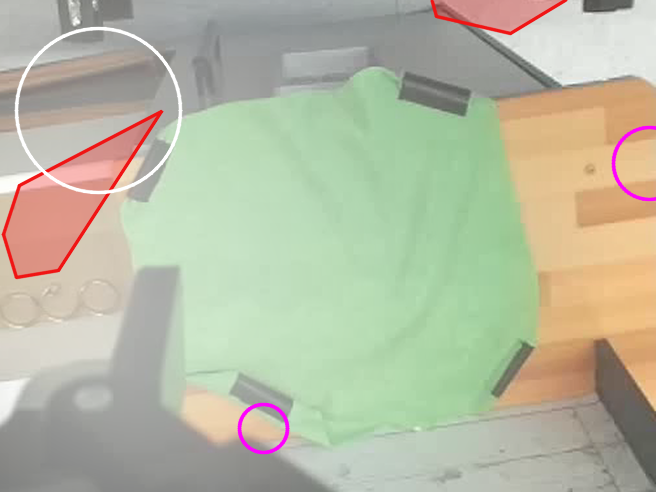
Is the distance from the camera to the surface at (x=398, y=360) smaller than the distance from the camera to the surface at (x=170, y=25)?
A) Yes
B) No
A) Yes

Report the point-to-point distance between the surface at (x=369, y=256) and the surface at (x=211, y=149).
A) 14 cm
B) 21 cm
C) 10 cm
A) 14 cm

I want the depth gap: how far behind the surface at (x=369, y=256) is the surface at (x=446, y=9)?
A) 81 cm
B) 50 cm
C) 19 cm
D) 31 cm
B) 50 cm

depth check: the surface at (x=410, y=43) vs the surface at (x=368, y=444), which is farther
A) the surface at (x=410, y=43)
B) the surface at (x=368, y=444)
A) the surface at (x=410, y=43)

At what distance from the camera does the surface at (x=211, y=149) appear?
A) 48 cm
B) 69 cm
B) 69 cm

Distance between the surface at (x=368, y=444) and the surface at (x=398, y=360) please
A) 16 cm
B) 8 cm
B) 8 cm

